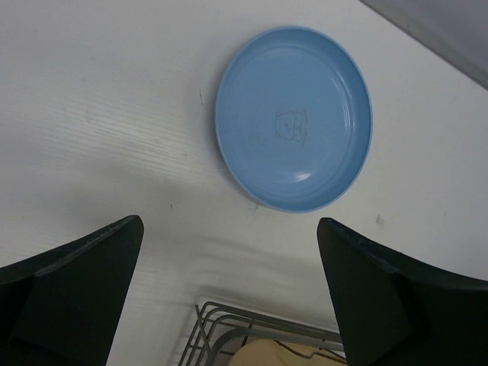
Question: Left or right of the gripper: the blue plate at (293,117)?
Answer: Right.

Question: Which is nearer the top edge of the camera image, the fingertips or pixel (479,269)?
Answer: The fingertips.

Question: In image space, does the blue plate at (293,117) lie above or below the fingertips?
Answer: Above.

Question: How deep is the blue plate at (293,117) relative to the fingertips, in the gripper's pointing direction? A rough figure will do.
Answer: Roughly 0.20 meters.

